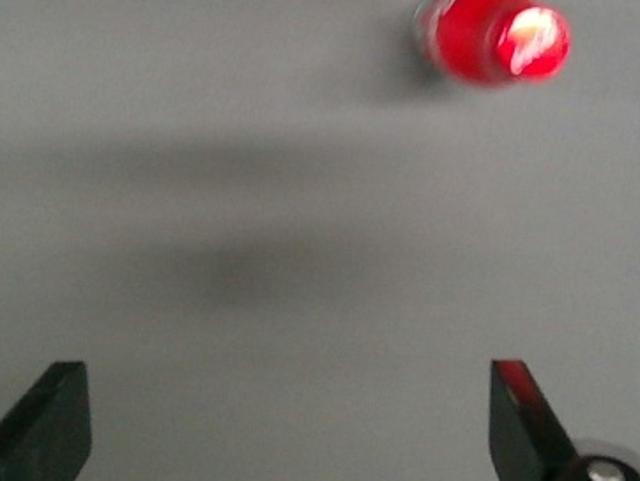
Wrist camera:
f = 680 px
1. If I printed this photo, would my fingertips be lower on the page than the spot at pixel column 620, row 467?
no
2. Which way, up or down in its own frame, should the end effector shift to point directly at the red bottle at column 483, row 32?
up
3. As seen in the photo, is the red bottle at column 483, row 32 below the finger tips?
no
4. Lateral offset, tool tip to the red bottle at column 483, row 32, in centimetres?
right by 7.3 centimetres
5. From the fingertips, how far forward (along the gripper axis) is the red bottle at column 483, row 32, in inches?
about 5.2 inches
